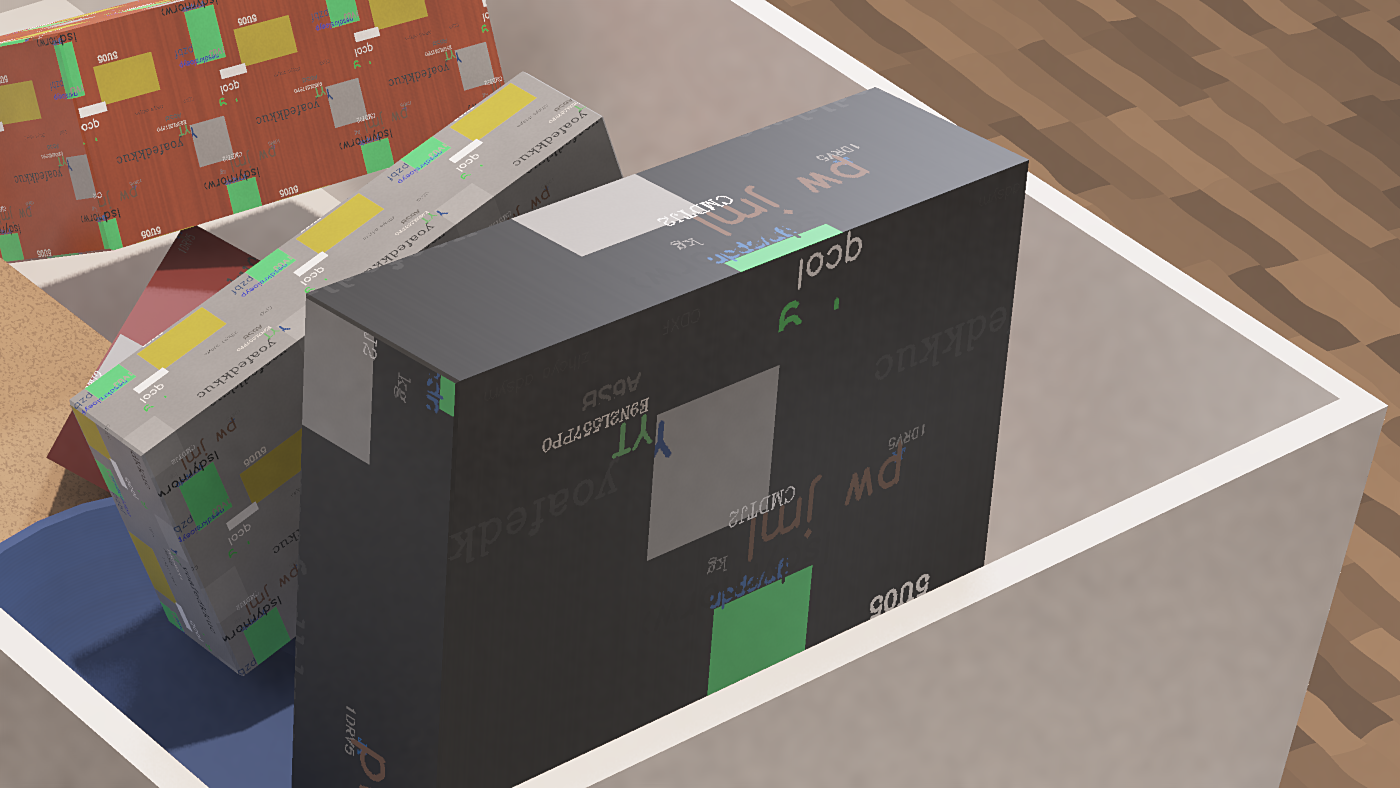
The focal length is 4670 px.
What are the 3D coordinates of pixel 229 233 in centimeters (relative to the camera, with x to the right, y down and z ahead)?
(-16.3, -5.6, 162.3)

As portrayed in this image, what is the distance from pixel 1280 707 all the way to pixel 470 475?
325 mm

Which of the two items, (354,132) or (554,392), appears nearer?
(554,392)

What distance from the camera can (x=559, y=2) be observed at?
1.531 metres

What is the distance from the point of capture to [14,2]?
5.656ft

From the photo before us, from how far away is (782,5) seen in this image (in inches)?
129.33

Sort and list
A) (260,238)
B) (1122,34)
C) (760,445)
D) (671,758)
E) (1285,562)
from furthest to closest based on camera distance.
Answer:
(1122,34) > (260,238) > (1285,562) > (760,445) > (671,758)

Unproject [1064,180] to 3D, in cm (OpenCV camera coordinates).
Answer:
(24.5, -14.4, 314.5)

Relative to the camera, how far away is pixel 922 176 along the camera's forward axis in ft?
4.161

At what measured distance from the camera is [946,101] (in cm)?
320.9

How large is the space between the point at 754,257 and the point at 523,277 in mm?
63

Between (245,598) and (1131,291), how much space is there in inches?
11.10

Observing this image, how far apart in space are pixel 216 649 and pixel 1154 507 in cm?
26.4

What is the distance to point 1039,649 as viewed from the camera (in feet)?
4.138

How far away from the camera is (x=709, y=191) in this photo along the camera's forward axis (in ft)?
4.106

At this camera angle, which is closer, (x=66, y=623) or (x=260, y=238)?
(x=66, y=623)

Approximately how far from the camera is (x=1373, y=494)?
288.9 cm
